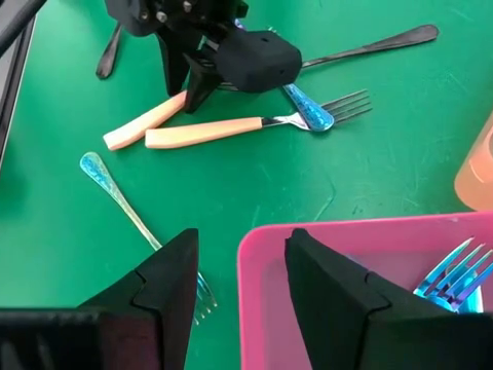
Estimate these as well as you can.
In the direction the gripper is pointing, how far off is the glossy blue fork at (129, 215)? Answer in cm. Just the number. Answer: 17.9
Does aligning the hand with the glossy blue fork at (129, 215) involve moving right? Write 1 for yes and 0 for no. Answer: 0
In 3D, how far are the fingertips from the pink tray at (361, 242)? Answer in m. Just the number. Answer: 0.146
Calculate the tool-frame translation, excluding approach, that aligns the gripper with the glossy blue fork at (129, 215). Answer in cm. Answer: left: 8.4 and down: 7.5
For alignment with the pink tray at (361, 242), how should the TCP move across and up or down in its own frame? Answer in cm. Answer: right: 9.0 and down: 5.7
